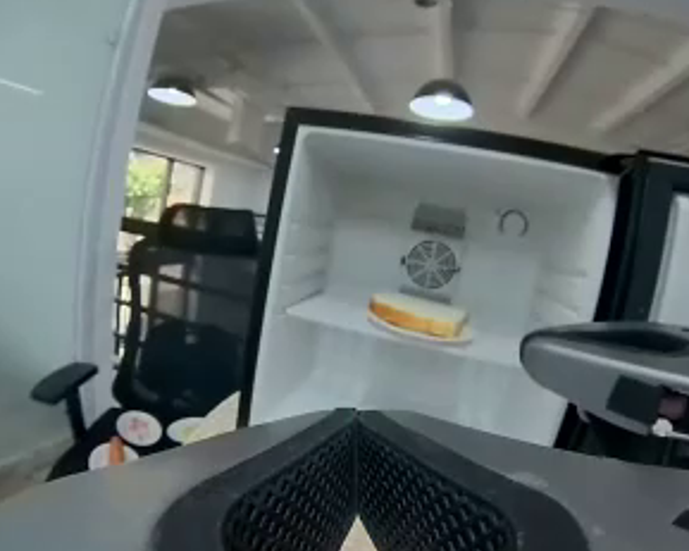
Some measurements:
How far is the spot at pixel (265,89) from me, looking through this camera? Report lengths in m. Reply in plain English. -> Along the camera's viewing axis, the spot at pixel (265,89) is 3.217 m out.
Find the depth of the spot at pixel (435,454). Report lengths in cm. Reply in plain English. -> The estimated depth of the spot at pixel (435,454) from the camera is 8.2 cm.
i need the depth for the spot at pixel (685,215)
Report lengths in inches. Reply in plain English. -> The spot at pixel (685,215) appears at a camera distance of 10.2 in.
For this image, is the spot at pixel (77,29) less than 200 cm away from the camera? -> yes
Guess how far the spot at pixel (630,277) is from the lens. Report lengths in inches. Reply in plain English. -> The spot at pixel (630,277) is at a depth of 11.7 in.
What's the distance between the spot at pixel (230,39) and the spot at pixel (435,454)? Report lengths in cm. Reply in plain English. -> As the crow flies, the spot at pixel (230,39) to the spot at pixel (435,454) is 342.2 cm.
